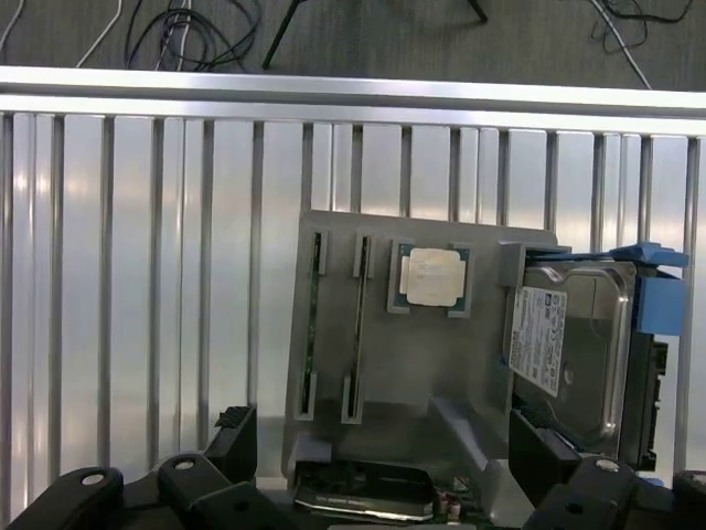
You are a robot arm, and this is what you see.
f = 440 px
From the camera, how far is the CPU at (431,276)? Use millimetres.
Approx. 331 mm.
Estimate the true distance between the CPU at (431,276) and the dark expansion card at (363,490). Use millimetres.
Approx. 157 mm.
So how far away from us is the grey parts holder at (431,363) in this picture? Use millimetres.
Approx. 347 mm.
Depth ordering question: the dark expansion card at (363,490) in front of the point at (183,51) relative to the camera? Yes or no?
Yes.
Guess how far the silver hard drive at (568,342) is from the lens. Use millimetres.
Approx. 245 mm.
